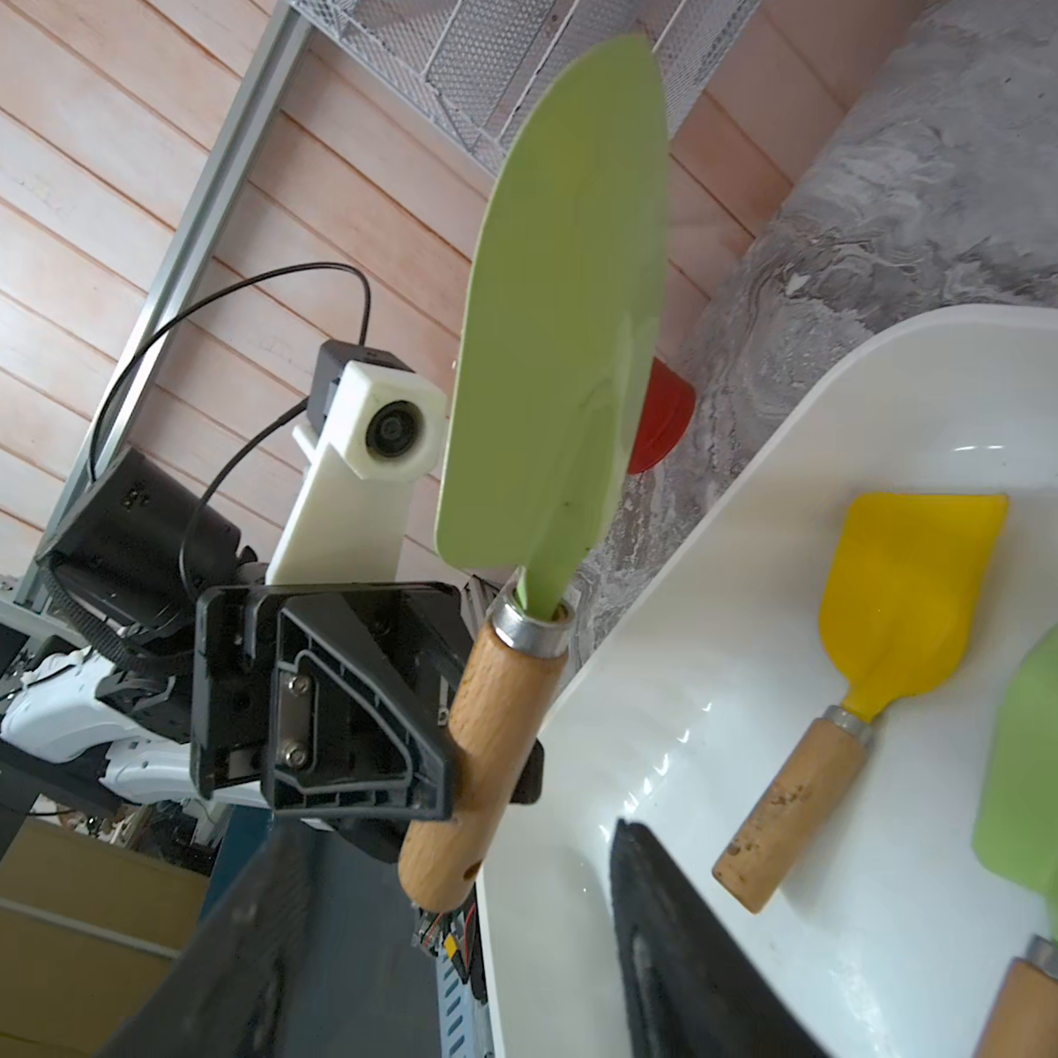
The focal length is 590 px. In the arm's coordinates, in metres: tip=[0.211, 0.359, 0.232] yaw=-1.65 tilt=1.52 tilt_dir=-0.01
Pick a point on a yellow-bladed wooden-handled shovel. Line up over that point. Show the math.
Yellow-bladed wooden-handled shovel: pixel (571, 258)
Spot straight below the gripper: below the image
Error right in the image ≈ 0.072 m
Error up in the image ≈ 0.053 m
Image right, in the arm's axes = (cos(yaw), sin(yaw)) = (cos(-1.65), sin(-1.65)) = (-0.079, -0.997)
Image up, in the arm's axes = (-sin(yaw), cos(yaw)) = (0.997, -0.079)
Move = error right · image right + error up · image up = 0.072 · (-0.079, -0.997) + 0.053 · (0.997, -0.079) = (0.047, -0.076) m
New position = tip + move = (0.211, 0.359) + (0.047, -0.076) = (0.258, 0.283) m
Length of the move = √(0.047² + (-0.076)²) = 0.089 m
Already lined up (within 0.02 m)? 0.089 ≥ 0.02, so no
